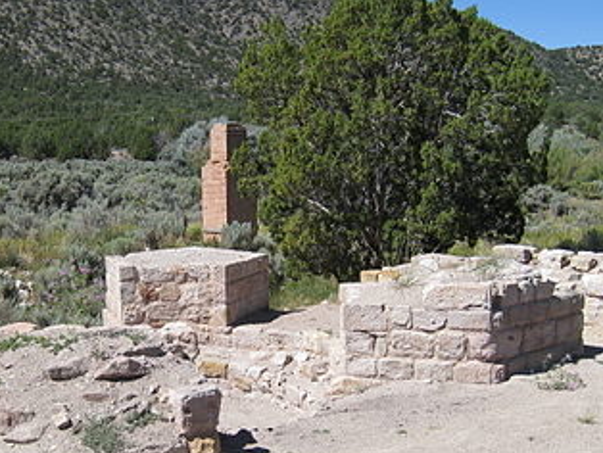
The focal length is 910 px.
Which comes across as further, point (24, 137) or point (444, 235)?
point (24, 137)

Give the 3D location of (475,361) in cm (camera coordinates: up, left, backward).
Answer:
(-139, -177, -951)

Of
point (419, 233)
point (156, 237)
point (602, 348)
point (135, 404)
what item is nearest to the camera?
point (135, 404)

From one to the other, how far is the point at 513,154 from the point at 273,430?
26.4 ft

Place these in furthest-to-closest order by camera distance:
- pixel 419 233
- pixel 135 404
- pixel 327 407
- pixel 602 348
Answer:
pixel 419 233 > pixel 602 348 > pixel 327 407 > pixel 135 404

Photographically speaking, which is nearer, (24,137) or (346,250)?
(346,250)

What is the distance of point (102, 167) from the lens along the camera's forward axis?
31572 mm

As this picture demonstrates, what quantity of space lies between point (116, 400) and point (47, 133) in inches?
1261

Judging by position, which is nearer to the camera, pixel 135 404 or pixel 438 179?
pixel 135 404

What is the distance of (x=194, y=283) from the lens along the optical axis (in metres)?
12.0

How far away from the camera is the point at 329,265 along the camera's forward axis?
15397mm

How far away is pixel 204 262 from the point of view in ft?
39.9

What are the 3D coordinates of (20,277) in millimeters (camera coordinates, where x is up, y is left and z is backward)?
(-928, 5151, -16234)

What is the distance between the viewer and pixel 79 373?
8.10 m

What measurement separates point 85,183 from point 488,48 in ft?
50.9

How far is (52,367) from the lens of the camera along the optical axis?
800 cm

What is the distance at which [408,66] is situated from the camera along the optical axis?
15079mm

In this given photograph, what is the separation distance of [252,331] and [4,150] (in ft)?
91.9

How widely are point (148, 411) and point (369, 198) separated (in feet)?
27.0

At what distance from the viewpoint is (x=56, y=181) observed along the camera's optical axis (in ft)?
86.8

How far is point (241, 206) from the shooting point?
1859 centimetres

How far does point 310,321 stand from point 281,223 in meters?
3.21

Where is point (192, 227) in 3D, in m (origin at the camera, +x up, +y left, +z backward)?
(-0.02, 2.48, -20.65)
